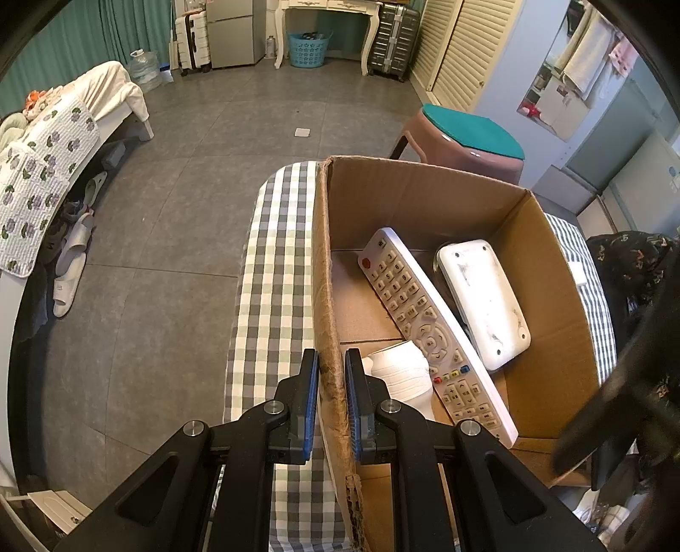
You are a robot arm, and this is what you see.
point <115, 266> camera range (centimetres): 74.4
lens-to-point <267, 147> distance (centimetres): 103.6
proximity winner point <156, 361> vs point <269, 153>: point <156, 361>
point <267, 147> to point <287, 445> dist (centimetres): 122.4
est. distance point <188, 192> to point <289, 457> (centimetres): 110.2
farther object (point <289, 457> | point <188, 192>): point <188, 192>
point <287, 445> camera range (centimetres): 6.6
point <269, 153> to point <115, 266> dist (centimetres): 79.5
